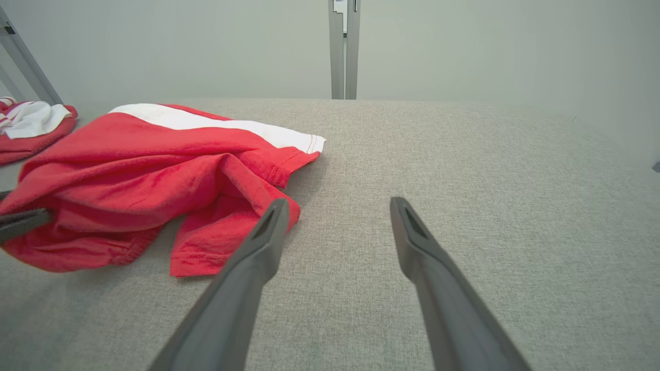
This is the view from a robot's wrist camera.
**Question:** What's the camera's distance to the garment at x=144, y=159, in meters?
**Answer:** It's roughly 0.186 m from the lens.

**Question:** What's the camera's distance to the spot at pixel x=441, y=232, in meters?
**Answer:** It's roughly 0.225 m from the lens.

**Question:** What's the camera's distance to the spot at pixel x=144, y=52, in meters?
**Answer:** It's roughly 0.736 m from the lens.

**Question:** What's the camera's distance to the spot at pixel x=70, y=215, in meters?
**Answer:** It's roughly 0.165 m from the lens.

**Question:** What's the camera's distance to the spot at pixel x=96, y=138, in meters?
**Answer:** It's roughly 0.190 m from the lens.

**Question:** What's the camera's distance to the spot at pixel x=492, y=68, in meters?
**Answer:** It's roughly 0.670 m from the lens.

